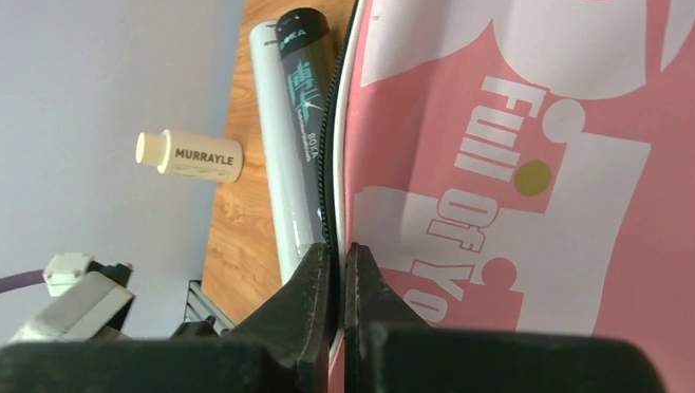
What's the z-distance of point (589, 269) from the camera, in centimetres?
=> It's about 16.1 cm away.
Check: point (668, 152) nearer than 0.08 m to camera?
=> no
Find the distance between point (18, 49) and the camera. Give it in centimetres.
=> Around 67.9 cm.
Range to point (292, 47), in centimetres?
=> The camera is 50.4 cm from point (292, 47).
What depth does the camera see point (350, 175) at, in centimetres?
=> Close to 13.3 cm.
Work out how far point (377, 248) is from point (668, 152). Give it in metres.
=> Looks like 0.106 m.
